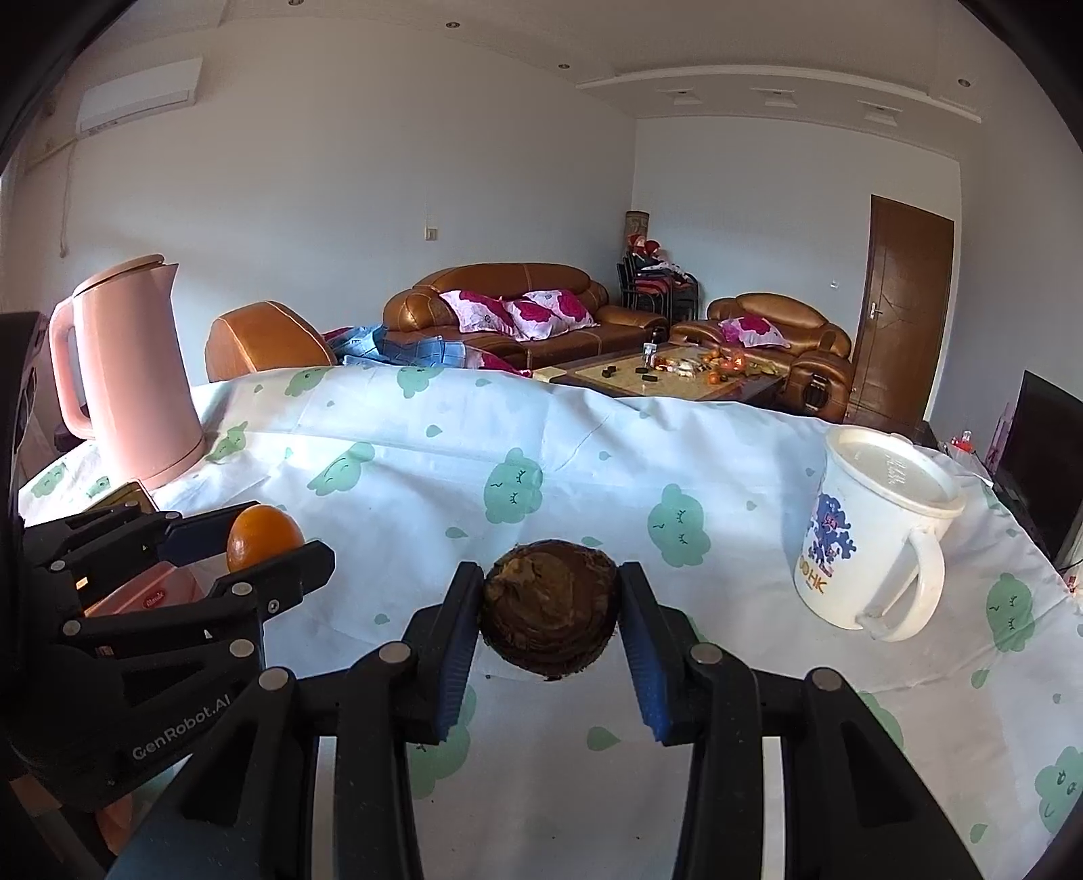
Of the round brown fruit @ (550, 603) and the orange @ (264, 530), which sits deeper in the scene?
orange
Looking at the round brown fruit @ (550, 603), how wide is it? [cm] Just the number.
3.6
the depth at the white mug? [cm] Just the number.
15.0
